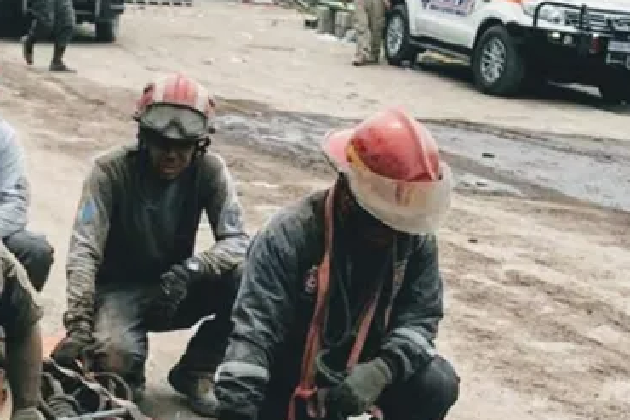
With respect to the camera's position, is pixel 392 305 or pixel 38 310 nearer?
pixel 38 310

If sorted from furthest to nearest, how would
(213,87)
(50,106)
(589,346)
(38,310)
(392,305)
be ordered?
1. (213,87)
2. (50,106)
3. (589,346)
4. (392,305)
5. (38,310)

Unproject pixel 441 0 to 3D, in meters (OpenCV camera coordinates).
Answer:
(1.58, -2.61, 17.76)

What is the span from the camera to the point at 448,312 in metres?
7.31

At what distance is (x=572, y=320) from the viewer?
24.0 ft

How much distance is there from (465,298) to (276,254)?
129 inches

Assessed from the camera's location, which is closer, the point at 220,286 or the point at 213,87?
the point at 220,286

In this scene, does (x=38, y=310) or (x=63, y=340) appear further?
(x=63, y=340)

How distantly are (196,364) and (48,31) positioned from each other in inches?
474

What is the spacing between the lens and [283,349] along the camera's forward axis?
4.61 meters

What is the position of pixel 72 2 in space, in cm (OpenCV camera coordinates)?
(-310, -265, 1840)

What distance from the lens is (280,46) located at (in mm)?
21438

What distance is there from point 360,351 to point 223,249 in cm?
110

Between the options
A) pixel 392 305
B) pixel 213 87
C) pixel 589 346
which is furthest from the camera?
pixel 213 87

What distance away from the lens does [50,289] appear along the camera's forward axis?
7.27 m

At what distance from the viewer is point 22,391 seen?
3928 mm

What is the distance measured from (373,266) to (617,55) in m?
12.3

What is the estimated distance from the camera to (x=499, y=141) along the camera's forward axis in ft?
44.1

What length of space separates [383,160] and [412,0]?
14.6 meters

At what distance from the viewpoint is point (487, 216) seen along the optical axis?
9.83 m

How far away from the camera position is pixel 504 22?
16.5 meters

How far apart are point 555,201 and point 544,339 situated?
3874 millimetres

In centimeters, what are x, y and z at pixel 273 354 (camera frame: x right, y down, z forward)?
(-13, 46, 452)
